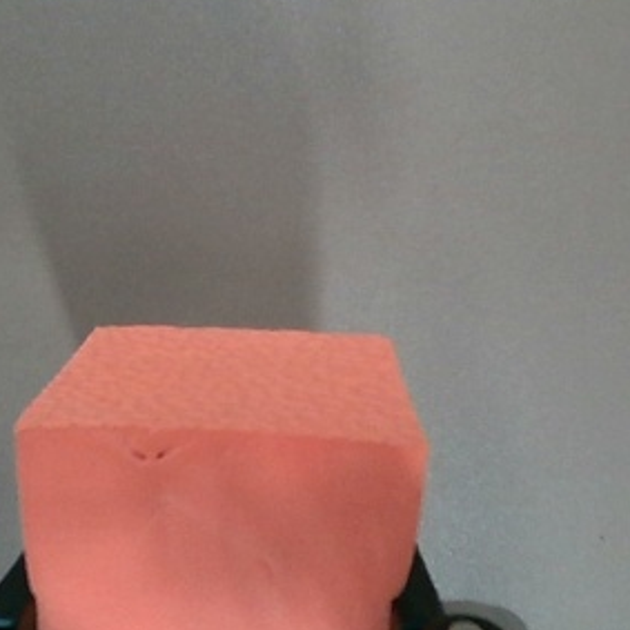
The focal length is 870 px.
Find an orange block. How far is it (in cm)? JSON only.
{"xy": [221, 479], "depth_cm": 12.0}
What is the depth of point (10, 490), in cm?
24.5
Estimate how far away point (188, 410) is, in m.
0.126
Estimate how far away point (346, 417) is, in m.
0.127
